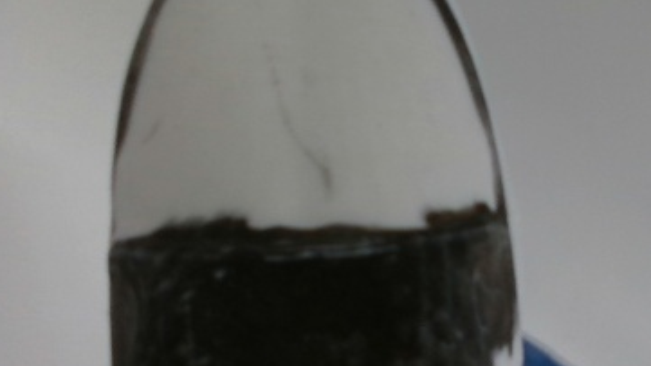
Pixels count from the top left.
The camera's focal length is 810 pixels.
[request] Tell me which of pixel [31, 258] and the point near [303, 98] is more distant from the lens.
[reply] pixel [31, 258]
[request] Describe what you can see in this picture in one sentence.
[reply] A blurry close-up shows a rounded, dome-like shape that is pale at the top and very dark below, against a plain light grey background, with a bit of blue at the lower right.
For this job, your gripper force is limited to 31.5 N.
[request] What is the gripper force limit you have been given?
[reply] 31.5 N
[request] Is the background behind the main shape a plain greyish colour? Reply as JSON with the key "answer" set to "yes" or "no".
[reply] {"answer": "yes"}
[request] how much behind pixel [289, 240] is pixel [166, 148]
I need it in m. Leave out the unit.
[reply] 0.020
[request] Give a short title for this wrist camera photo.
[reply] Blurry close-up of a rounded shape
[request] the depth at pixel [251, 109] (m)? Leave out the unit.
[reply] 0.155
